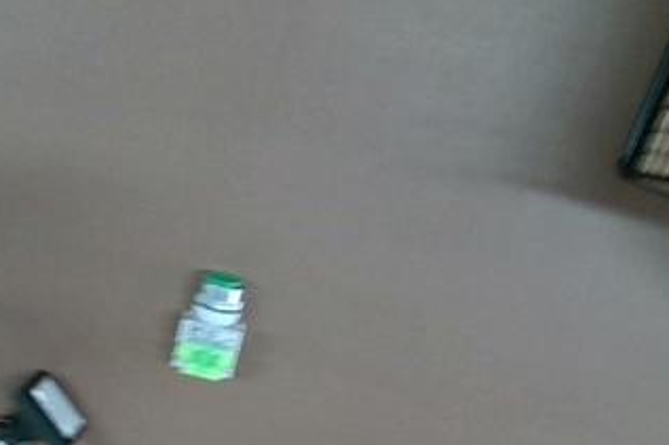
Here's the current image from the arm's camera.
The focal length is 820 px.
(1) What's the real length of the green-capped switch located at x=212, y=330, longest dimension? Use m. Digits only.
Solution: 0.064
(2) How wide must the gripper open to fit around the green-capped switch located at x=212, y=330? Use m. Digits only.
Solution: 0.039
